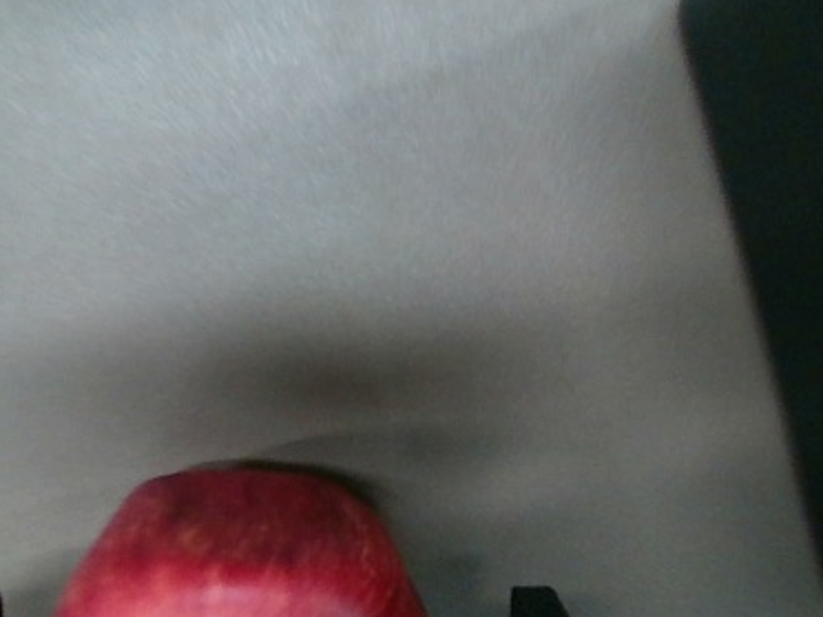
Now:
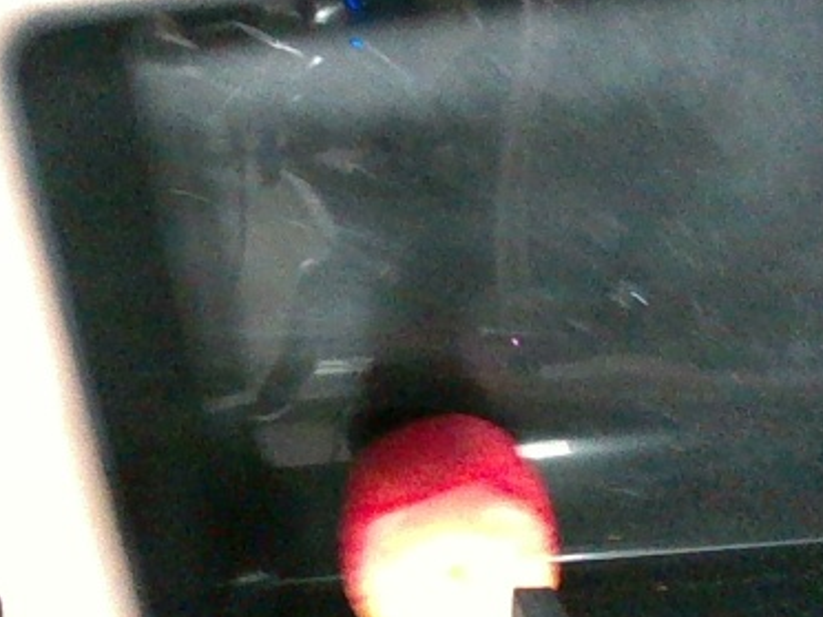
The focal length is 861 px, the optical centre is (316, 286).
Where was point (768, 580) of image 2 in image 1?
out of view
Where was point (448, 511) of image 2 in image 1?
out of view
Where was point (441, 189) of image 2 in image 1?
out of view
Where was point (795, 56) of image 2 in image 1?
out of view
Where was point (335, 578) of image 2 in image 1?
out of view
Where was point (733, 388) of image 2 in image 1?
out of view
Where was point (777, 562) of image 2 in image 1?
out of view
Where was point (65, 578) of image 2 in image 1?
out of view
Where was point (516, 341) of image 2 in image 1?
out of view
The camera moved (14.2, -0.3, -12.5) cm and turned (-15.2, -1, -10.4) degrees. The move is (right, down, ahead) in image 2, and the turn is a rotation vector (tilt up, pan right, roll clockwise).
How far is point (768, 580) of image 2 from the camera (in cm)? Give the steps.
Match in image 1: out of view, so can't triangulate
Estimated depth ≈ 31.0 cm
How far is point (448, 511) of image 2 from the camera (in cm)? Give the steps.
Match in image 1: out of view, so can't triangulate
Estimated depth ≈ 26.8 cm
